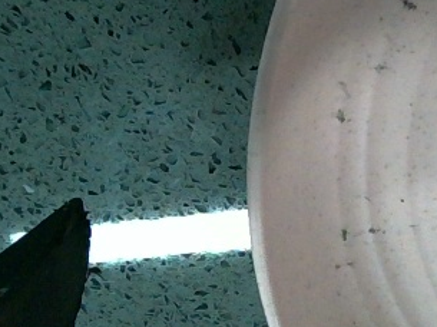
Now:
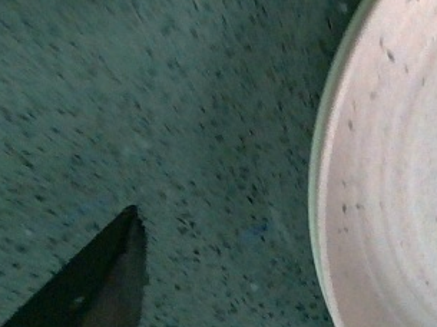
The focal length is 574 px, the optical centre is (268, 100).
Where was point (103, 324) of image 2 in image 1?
on the gripper
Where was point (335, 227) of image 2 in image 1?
moved
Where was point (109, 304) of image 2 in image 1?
on the gripper
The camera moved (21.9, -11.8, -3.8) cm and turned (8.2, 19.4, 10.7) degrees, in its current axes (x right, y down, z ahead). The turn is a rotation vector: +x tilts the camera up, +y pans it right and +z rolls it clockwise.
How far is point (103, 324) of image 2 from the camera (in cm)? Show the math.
Same point in image 1: it moves with the camera, so can't triangulate
Depth by eye ≈ 8.0 cm
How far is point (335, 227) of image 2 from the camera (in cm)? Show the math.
Same point in image 1: it moved, so can't triangulate
Depth by eye ≈ 19.5 cm
